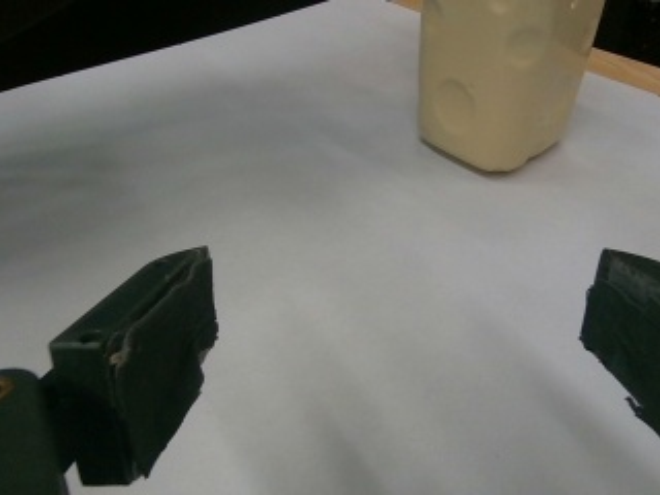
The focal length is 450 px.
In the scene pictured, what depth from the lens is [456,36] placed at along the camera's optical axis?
24.1 centimetres

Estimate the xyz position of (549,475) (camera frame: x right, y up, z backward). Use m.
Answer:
(0.079, -0.082, -0.157)

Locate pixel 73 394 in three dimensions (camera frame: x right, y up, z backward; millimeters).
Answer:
(-36, -21, -64)

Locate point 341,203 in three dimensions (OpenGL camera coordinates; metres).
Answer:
(0.008, 0.027, -0.279)

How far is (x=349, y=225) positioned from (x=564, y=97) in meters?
0.15

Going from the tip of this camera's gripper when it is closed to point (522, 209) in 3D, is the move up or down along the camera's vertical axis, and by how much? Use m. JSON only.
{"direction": "up", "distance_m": 0.029}

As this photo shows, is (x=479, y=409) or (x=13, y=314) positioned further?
(x=13, y=314)

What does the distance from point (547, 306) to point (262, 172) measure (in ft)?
0.65

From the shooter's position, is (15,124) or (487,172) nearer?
(487,172)

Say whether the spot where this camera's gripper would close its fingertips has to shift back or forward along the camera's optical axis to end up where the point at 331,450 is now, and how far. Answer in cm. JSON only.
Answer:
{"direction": "forward", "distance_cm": 6.1}

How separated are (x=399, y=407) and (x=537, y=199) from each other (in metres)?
0.16

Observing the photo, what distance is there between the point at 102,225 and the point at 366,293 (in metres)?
0.17

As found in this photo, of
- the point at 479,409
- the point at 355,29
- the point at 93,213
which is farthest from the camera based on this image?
the point at 355,29

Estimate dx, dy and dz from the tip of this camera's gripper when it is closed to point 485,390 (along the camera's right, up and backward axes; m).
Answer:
(0.050, -0.053, -0.071)

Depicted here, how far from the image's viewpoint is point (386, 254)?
24.4 cm

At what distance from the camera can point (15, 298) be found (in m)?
0.25

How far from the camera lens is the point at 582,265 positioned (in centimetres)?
22.4

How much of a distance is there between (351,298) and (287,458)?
0.08m

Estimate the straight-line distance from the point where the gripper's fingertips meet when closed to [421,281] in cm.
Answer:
12.1

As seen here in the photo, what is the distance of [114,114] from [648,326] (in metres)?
0.42

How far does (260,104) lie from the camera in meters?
0.39

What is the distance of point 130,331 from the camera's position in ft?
0.22

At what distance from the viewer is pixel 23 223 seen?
296 mm

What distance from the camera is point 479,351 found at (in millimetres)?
196

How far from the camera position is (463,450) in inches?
6.55

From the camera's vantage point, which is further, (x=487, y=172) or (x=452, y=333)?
(x=487, y=172)

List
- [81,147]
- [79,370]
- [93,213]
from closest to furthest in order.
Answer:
[79,370] → [93,213] → [81,147]
